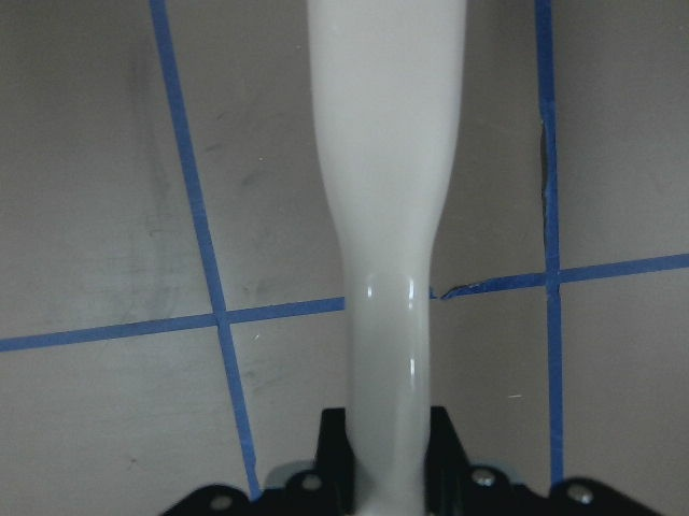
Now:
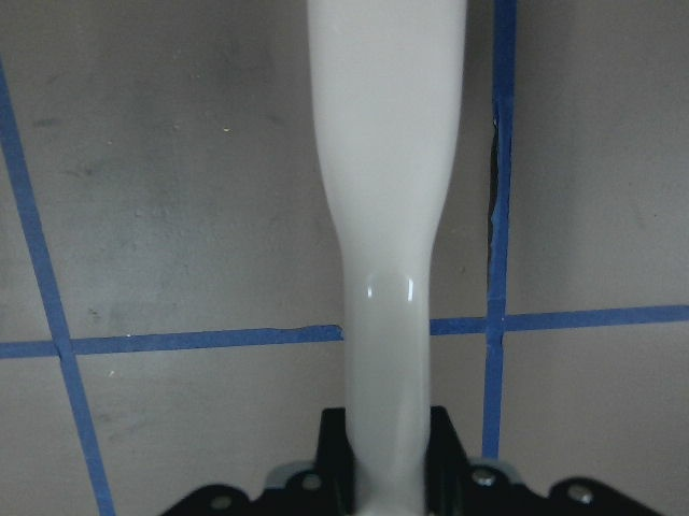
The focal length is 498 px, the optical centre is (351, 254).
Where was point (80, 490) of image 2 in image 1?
[229, 438]
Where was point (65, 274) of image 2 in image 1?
[224, 260]
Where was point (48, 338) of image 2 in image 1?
[210, 311]
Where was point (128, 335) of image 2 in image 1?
[270, 305]
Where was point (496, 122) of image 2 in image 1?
[542, 121]
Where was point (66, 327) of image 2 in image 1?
[223, 302]
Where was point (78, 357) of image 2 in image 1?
[231, 325]
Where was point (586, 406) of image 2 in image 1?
[631, 342]
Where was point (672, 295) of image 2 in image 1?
out of view
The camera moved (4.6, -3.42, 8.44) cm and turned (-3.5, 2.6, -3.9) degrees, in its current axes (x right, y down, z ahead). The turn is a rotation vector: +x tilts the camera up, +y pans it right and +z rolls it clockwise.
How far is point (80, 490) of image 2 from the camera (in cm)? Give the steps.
Match in image 1: (229, 438)
Lens distortion: small
With the camera's turn undone = (229, 438) rotated by (3.5, -2.6, 3.9) degrees = (196, 397)
Parallax in x = 196 − 80 = 116 px
Pixels from centre = 196 − 351 = -155 px
Depth = (focal length × move right − pixels from centre × move ahead) / parallax = (498 × 4.6 − (-155) × 8.44) / 116 = (2290.8 − (-1308.2)) / 116 = 3599 / 116 = 31.0 cm
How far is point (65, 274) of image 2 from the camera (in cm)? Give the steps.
Match in image 1: (224, 260)
Lens distortion: small
With the camera's turn undone = (224, 260) rotated by (3.5, -2.6, 3.9) degrees = (200, 220)
Parallax in x = 200 − 65 = 135 px
Pixels from centre = 200 − 351 = -151 px
Depth = (focal length × move right − pixels from centre × move ahead) / parallax = (498 × 4.6 − (-151) × 8.44) / 135 = (2290.8 − (-1274.44)) / 135 = 3565.24 / 135 = 26.4 cm
